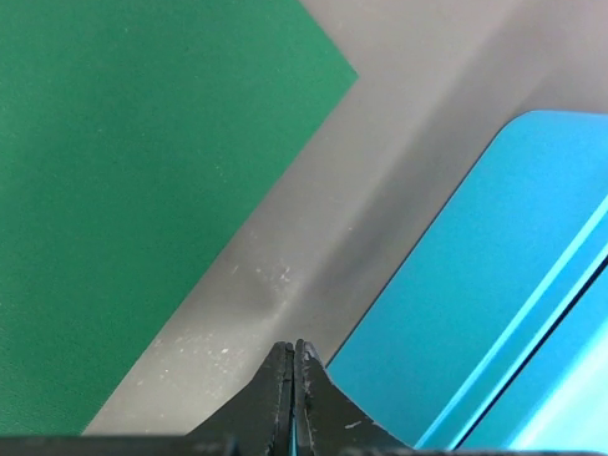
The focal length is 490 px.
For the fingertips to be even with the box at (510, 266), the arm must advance 0.013m.
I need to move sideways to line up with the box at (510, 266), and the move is 0.061m right.
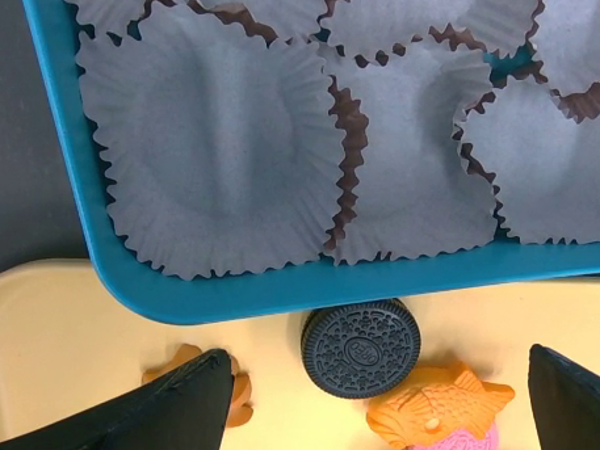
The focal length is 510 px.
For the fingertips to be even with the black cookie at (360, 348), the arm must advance 0.028m.
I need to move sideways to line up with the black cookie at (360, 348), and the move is 0.007m left.
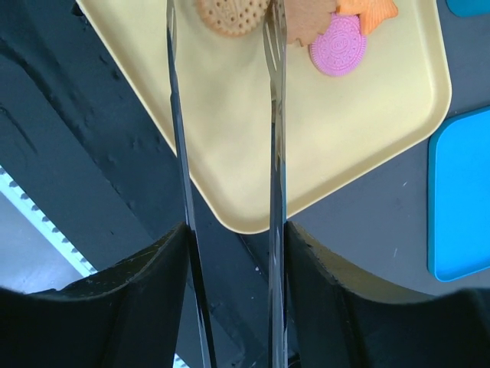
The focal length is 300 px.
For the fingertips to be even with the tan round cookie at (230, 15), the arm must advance 0.123m.
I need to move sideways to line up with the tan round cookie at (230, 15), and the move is 0.005m left.
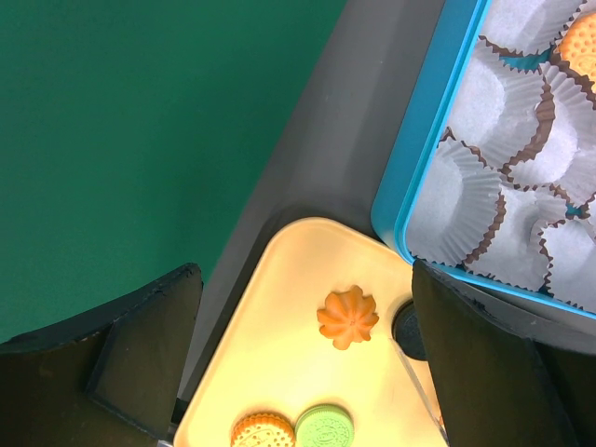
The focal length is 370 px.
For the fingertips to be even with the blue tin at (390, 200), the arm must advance 0.065m.
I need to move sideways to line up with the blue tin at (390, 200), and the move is 0.049m right.
